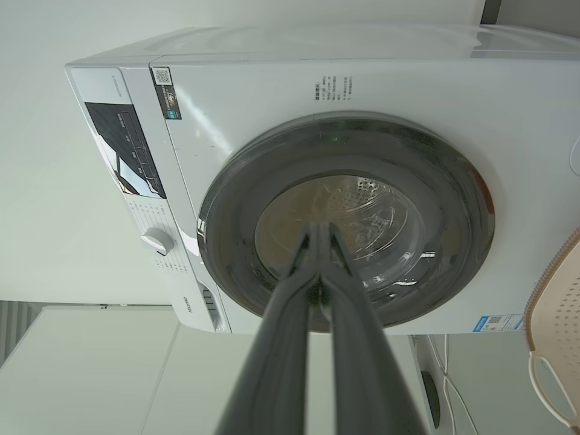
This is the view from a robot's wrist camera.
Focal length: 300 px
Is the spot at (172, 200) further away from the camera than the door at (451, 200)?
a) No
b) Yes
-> b
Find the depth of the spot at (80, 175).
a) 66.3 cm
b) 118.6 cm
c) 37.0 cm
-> b
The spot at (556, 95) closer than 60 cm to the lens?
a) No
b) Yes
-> b
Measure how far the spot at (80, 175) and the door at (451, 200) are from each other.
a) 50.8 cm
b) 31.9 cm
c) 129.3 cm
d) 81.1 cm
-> c
